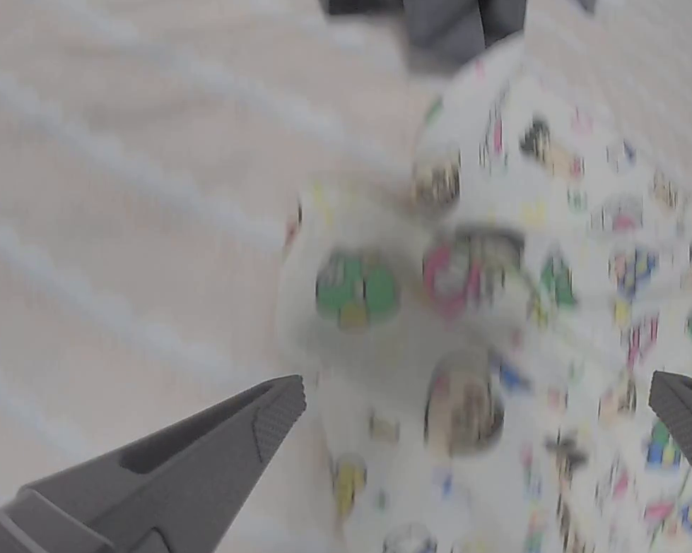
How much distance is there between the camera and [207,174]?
0.215 metres

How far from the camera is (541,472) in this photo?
208mm

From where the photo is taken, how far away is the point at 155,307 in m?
0.203

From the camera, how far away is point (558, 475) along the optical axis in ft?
0.685

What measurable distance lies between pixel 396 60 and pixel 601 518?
376 millimetres

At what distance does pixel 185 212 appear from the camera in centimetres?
21.1

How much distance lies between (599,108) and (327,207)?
0.892 feet

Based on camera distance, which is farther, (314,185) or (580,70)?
(580,70)

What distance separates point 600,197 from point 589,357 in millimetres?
132

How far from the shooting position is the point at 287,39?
0.232 metres

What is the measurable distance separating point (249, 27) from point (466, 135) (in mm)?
174

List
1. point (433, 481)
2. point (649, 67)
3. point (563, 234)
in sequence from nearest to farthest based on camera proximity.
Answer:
point (433, 481) → point (563, 234) → point (649, 67)

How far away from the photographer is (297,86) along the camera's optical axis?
22.8 centimetres

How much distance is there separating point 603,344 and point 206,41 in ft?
1.172

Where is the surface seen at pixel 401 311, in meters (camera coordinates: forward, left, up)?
(0.215, -0.032, -0.021)

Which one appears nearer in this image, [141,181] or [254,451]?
[254,451]

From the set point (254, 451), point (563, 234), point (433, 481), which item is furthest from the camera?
point (563, 234)

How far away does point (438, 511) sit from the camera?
0.660 feet

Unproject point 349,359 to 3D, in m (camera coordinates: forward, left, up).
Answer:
(0.210, -0.001, -0.046)

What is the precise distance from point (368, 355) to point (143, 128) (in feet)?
0.625

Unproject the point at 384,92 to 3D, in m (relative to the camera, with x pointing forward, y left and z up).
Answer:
(0.235, -0.021, 0.126)

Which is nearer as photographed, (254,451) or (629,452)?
(254,451)

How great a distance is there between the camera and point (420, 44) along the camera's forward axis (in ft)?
0.626
